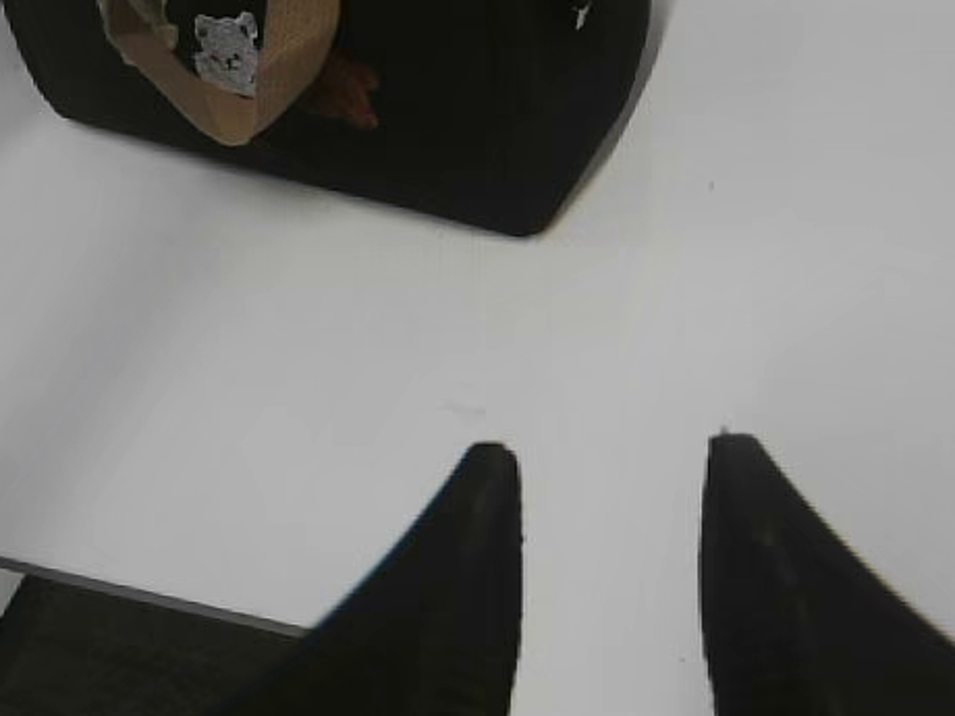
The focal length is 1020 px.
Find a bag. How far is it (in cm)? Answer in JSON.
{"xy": [476, 36], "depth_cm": 35.2}
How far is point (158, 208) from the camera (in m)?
0.456
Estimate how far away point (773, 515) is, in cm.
9.9
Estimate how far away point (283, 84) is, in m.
0.378
